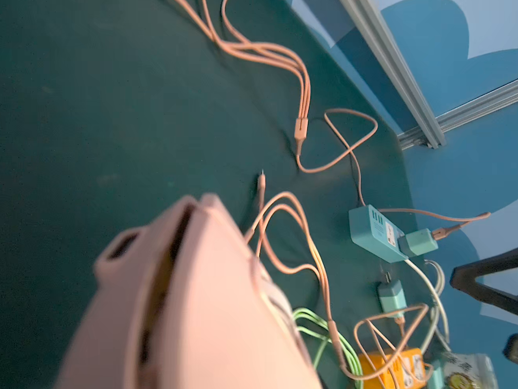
Lateral offset direction of the teal charger cube seen at 376,235 relative to the TCP: left or right?

right

Project the fingertip-to-teal charger cube seen at 376,235 vector onto the approach axis: how long is it? [centimeters]

26.1

